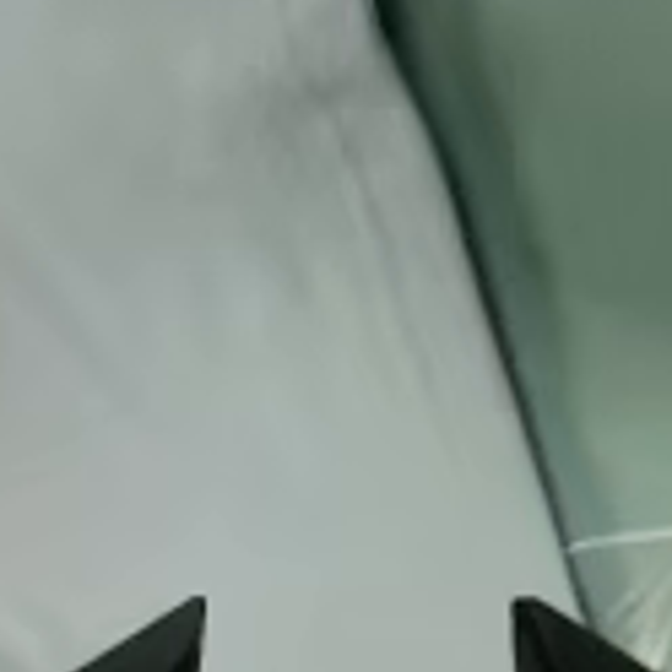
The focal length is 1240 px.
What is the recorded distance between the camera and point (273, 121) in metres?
0.227

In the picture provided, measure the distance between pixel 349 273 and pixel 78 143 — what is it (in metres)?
0.069

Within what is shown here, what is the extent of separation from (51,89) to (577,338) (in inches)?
4.83

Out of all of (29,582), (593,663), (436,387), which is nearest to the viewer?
(593,663)

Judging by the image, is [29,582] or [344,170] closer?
[344,170]

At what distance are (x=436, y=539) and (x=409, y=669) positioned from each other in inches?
1.44

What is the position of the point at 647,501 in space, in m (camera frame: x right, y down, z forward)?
(0.053, 0.028, 0.209)

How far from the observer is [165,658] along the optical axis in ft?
0.538

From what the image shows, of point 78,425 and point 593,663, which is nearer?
point 593,663

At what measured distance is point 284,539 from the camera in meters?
0.268

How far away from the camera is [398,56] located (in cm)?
20.5

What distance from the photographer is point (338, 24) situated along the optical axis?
21.0cm

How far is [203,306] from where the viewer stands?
0.256m

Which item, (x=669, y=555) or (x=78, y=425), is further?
(x=78, y=425)

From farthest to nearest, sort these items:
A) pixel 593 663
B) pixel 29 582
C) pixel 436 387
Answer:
pixel 29 582, pixel 436 387, pixel 593 663

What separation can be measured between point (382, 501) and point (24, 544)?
12.9 cm

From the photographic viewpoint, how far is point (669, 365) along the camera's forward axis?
197mm

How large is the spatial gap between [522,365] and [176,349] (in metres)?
0.084

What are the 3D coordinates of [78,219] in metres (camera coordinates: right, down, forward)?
(-0.055, -0.025, 0.268)

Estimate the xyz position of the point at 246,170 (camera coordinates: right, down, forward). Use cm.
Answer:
(-1.7, -3.1, 23.5)

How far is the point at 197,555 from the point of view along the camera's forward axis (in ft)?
0.947

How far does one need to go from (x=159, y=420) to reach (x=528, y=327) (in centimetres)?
10.1

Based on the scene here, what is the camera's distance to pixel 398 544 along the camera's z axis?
0.248 m
